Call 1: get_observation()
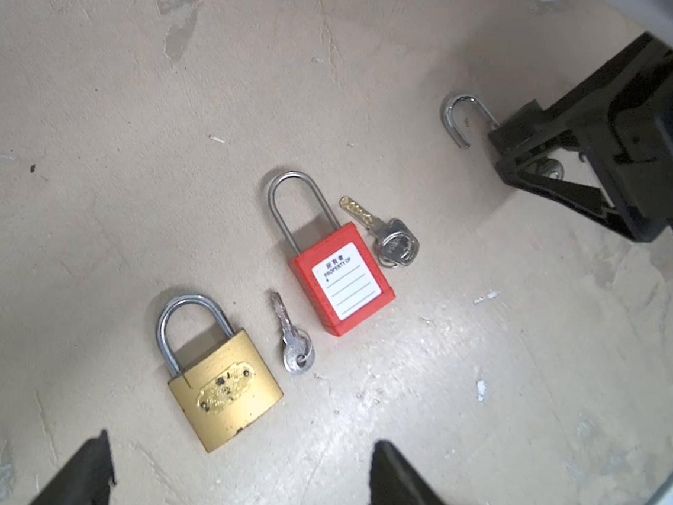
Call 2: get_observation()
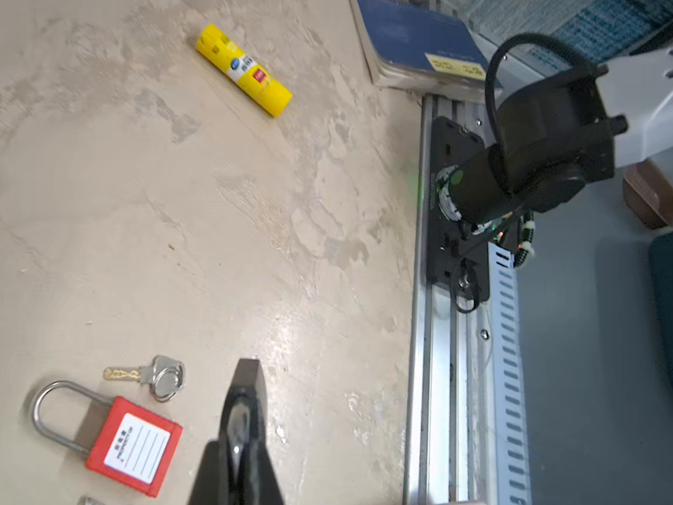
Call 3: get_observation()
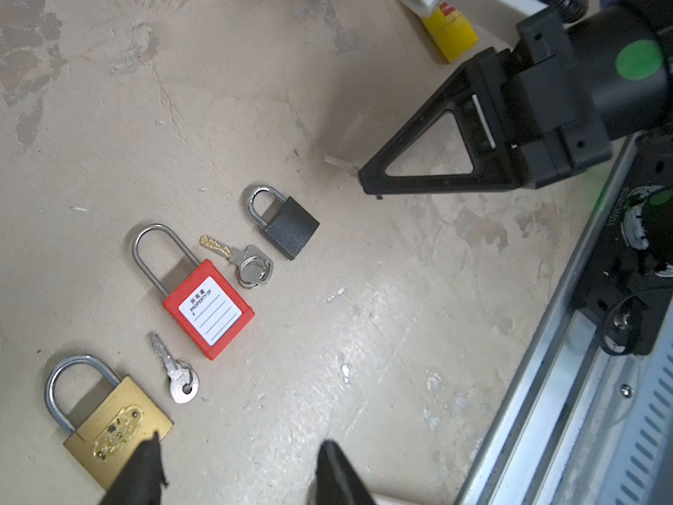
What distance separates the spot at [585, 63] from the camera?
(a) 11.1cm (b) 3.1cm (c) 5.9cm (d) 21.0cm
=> d
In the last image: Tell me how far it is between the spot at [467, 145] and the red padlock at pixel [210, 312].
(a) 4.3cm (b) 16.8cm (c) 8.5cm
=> b
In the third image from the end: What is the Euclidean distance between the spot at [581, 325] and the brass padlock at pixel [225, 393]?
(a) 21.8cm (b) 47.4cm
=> a
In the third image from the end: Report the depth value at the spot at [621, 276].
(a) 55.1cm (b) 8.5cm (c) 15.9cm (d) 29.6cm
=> d
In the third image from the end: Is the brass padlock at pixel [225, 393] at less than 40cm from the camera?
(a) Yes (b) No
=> a
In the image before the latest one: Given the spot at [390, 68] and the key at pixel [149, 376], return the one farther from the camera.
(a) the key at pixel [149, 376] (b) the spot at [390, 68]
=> b
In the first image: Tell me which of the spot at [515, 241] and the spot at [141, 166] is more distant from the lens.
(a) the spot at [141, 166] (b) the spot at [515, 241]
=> b
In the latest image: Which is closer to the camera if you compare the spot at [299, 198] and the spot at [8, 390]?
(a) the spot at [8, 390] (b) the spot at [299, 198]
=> a
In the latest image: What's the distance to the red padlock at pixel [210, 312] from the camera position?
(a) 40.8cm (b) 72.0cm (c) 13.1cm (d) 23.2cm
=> d
